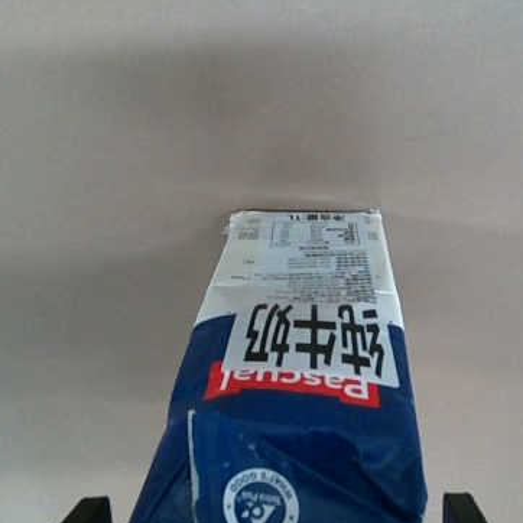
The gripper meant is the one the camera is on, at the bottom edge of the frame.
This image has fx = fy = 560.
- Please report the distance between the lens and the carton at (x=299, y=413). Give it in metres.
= 0.142
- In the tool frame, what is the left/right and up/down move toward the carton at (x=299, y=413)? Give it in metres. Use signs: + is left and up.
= [-0.007, +0.033]
